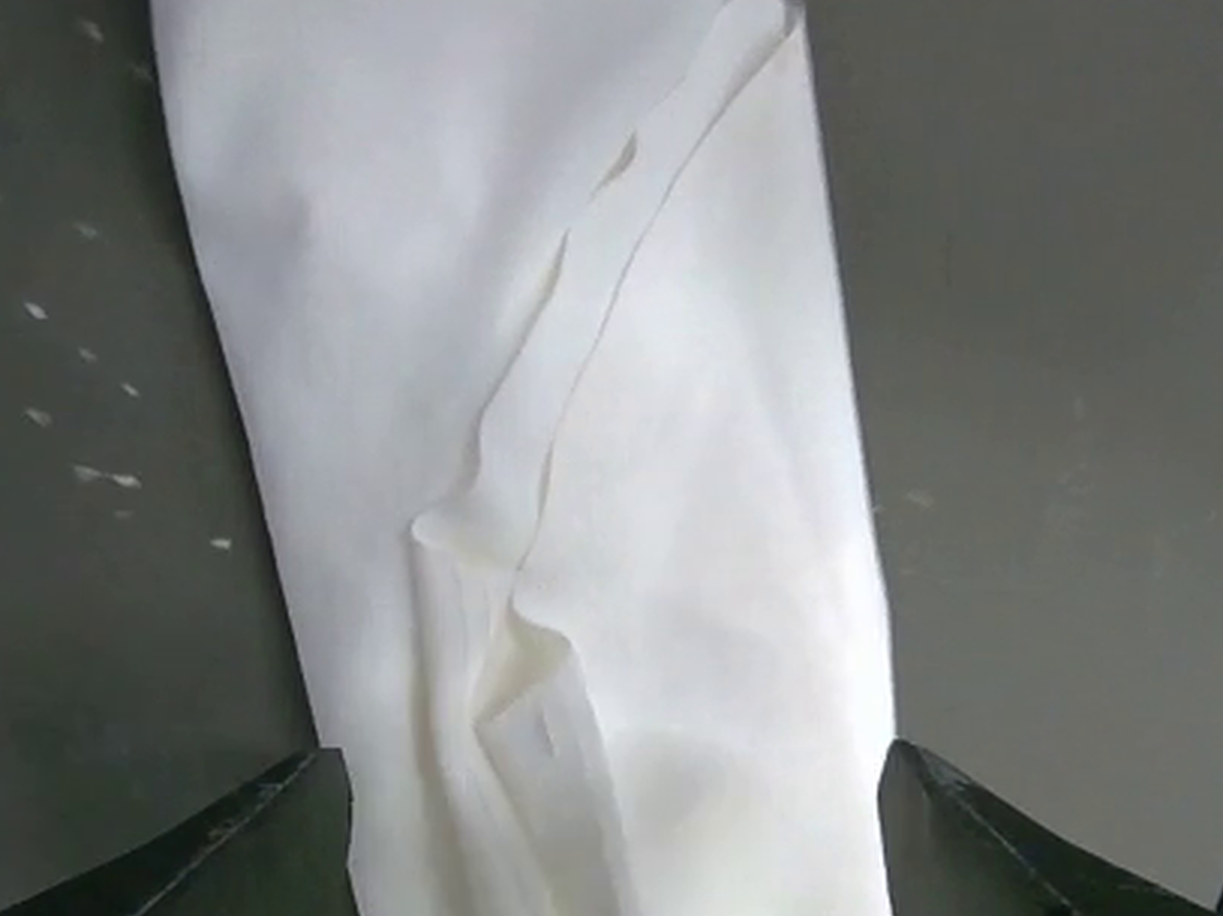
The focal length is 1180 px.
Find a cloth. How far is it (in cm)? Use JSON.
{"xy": [497, 148], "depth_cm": 14.6}
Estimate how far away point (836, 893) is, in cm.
18.8
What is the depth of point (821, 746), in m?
0.182
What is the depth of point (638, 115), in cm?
15.3
